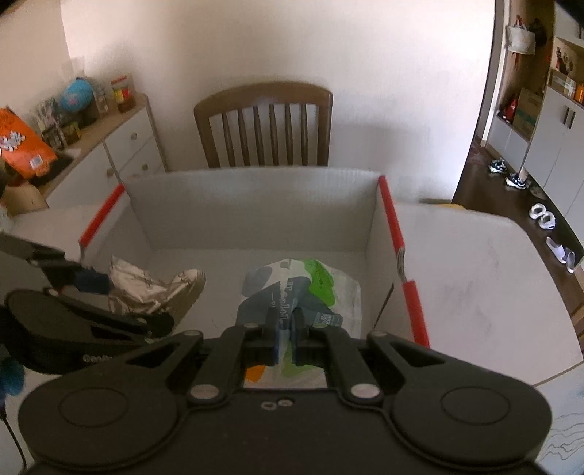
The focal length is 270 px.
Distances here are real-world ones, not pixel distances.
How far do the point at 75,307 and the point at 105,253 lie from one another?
148 mm

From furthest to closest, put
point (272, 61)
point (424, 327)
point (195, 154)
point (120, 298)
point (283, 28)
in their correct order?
point (195, 154) → point (272, 61) → point (283, 28) → point (120, 298) → point (424, 327)

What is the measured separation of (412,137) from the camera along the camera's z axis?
897 millimetres

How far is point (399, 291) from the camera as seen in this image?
0.17 metres

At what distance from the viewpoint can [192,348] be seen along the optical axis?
0.08m

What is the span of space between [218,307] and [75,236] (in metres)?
0.32

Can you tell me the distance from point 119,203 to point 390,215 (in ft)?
0.89

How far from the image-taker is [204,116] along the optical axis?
2.509 feet

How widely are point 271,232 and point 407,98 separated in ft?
2.74

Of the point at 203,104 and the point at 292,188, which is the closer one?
the point at 292,188

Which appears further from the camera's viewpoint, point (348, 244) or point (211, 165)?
point (211, 165)

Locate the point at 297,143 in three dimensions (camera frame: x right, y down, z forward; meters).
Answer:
(0.039, -0.382, 0.926)

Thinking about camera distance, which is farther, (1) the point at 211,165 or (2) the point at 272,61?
(1) the point at 211,165

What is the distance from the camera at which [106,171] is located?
67.3 centimetres

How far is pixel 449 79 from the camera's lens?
689 mm

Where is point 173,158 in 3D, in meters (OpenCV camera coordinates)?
(-0.474, -0.383, 1.032)

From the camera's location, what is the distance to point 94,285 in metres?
0.18

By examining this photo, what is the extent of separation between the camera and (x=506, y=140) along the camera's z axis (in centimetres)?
172.4

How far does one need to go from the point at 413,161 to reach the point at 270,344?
1.10 metres

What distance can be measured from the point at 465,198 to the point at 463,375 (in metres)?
2.00

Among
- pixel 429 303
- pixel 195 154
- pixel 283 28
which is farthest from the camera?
pixel 195 154

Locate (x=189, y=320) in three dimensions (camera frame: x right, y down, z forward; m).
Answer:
(-0.101, 0.073, 0.263)

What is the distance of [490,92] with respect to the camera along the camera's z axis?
1.74m
